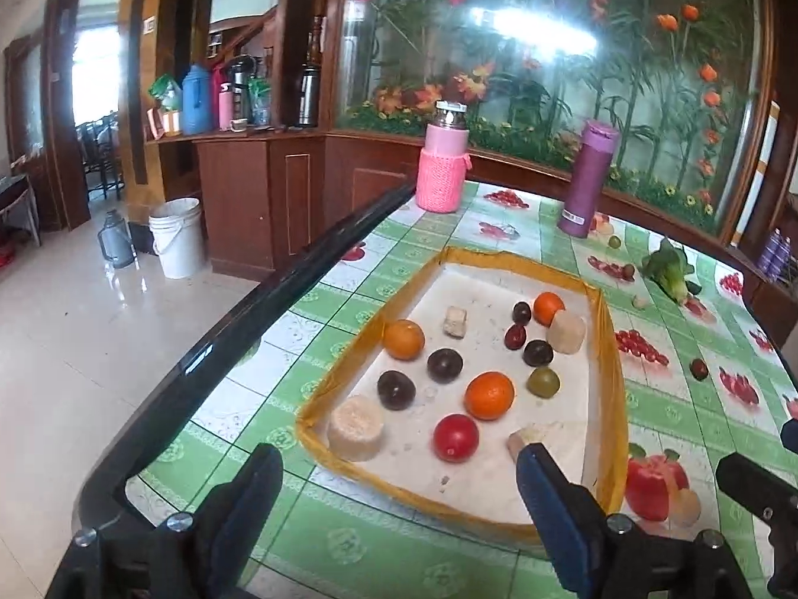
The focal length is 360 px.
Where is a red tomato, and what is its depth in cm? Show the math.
Location: (457, 432)
Opposite edges: (455, 414), (455, 462)
Size in pixels = 462 − 414 = 48 px
Real size ≈ 3.1 cm
Depth = focal length × real size / size in pixels = 360 × 3.1 / 48 = 23.2 cm
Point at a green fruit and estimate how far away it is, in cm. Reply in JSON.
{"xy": [543, 382], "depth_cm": 27.1}
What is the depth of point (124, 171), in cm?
155.2
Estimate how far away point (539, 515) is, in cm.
9.1
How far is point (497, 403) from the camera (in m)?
0.242
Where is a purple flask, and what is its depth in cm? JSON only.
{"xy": [598, 138], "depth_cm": 46.7}
